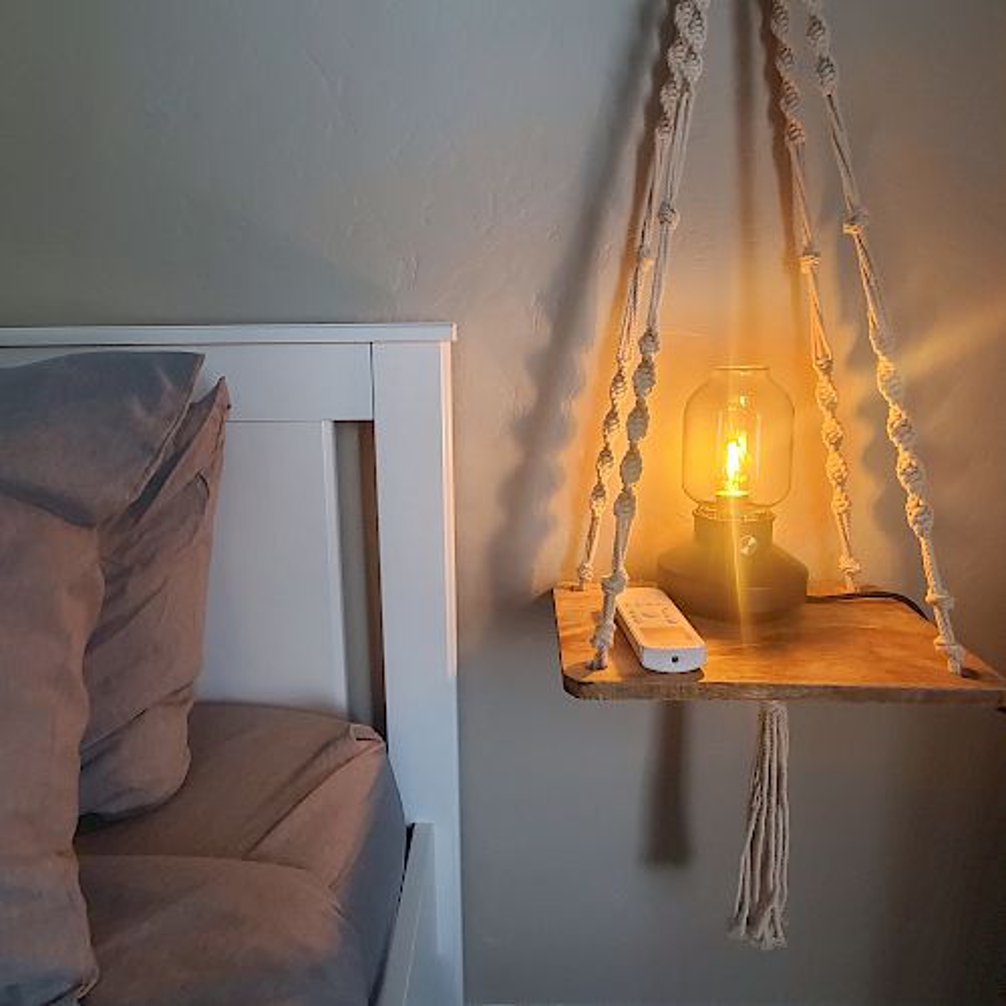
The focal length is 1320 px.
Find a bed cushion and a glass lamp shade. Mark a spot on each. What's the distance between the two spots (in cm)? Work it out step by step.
Bed cushion: pixel (153, 624), depth ≈ 108.2 cm
Glass lamp shade: pixel (739, 439), depth ≈ 117.9 cm
Difference across the image ≈ 52.0 cm
Depth difference = 117.9 - 108.2 = 9.7 cm
Distance = sqrt(difference across the image^2 + depth difference^2) = sqrt(52.0^2 + 9.7^2) = 52.9 cm
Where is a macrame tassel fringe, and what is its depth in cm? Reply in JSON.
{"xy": [765, 837], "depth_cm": 122.0}
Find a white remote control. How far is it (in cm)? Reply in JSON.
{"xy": [658, 630], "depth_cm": 107.9}
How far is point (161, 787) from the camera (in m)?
1.071
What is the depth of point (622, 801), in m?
1.325
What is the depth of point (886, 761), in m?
1.311
